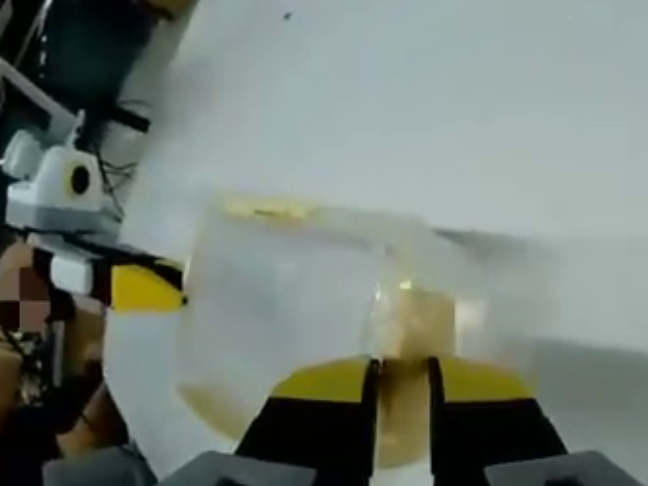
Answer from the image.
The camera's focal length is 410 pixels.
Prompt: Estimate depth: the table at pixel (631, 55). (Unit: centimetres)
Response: about 14.0 cm

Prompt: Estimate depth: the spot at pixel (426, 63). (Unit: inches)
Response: about 9.5 in

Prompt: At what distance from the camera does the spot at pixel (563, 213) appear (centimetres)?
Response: about 16.1 cm

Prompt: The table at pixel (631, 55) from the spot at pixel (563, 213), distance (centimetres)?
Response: about 8.6 cm

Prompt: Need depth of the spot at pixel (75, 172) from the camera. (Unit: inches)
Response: about 10.8 in

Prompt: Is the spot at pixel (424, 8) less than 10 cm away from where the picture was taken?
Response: no

